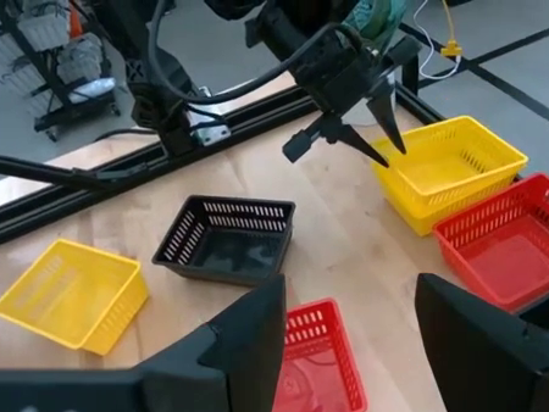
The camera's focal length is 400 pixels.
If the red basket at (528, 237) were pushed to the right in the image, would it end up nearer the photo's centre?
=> No.
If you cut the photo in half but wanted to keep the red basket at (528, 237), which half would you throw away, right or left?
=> Left.
